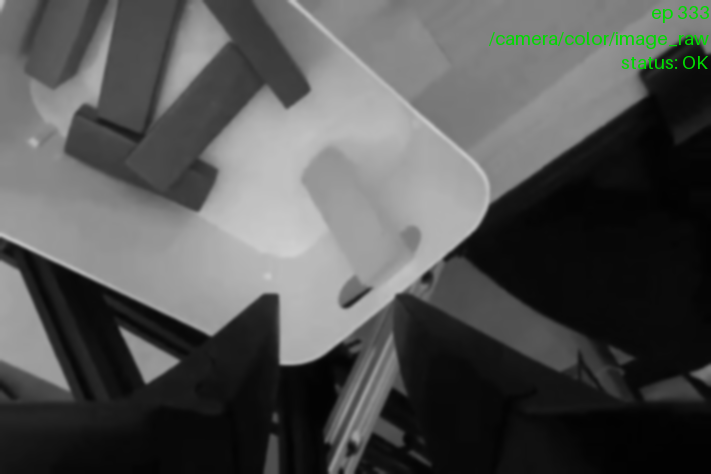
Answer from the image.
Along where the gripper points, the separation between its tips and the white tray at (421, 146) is 0.133 meters.
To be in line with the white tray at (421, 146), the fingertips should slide 0.058 meters right.
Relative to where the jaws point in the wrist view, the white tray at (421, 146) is 0.025 meters up.
